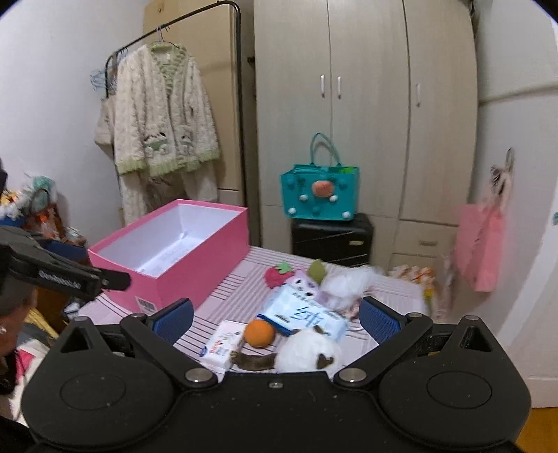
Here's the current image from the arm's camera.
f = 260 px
Query: How much distance separates the camera from pixel (416, 279)?
Result: 1150 mm.
Query: Can you tell if pixel (64, 272) is closer to the camera than the white plush seen at (309, 352)? Write 1 for yes and 0 for no.
Result: 1
Query: I want to know how far pixel (204, 176) is from the white plush seen at (309, 352).
Result: Estimated: 1286 mm.
Query: camera to pixel (62, 183) distance pls
Result: That's 1109 mm.
Query: Judge whether pixel (389, 149) lies more than 600 mm away from the camera. Write 1 for yes and 0 for no.
Result: 1
Query: So how far away from us is pixel (204, 176) in this picture?
Result: Approximately 1381 mm.
Query: Could you estimate how far pixel (467, 99) is from the camera?
Result: Pixel (467, 99) sits about 783 mm away.
Query: What's the distance to pixel (383, 223) from the camera position?
Result: Pixel (383, 223) sits about 1176 mm away.
